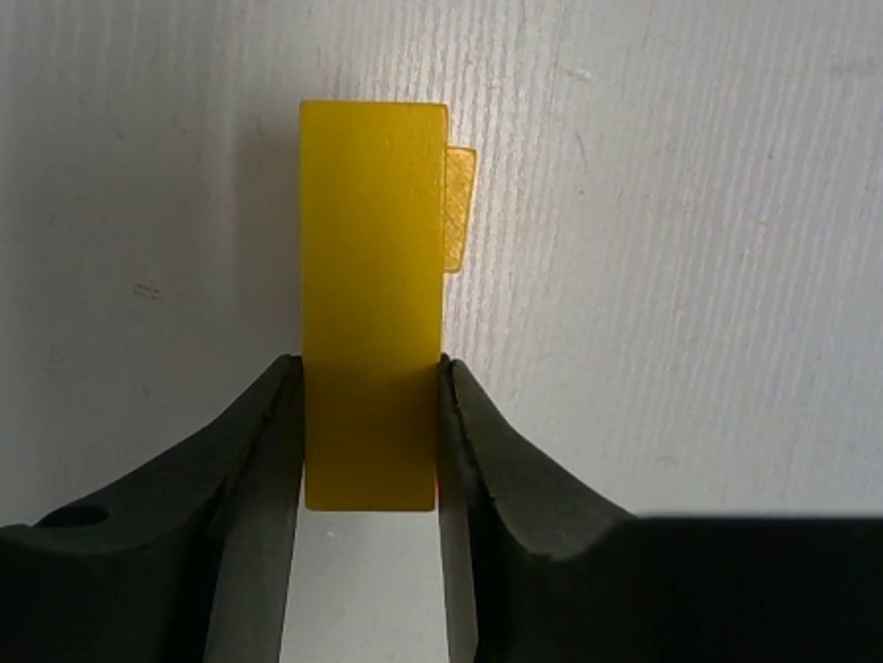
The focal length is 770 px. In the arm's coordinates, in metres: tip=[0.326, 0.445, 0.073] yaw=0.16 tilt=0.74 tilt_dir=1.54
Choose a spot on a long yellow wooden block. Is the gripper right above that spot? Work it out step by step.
Long yellow wooden block: pixel (366, 258)
Going straight down, the gripper lands at: (373, 374)
Gap right in the picture ≈ -0.003 m
Gap up in the picture ≈ 0.024 m
Picture right, in the arm's axes = (cos(yaw), sin(yaw)) = (cos(0.16), sin(0.16)) = (0.987, 0.159)
Picture up, in the arm's axes = (-sin(yaw), cos(yaw)) = (-0.159, 0.987)
Move = gap right × picture right + gap up × picture up = -0.003 × (0.987, 0.159) + 0.024 × (-0.159, 0.987) = (-0.007, 0.023) m
Target = tip + move = (0.326, 0.445) + (-0.007, 0.023) = (0.319, 0.468) m
Length of the move = √((-0.007)² + 0.023²) = 0.024 m
Lined up (within 0.02 m)? 0.024 ≥ 0.02, so no
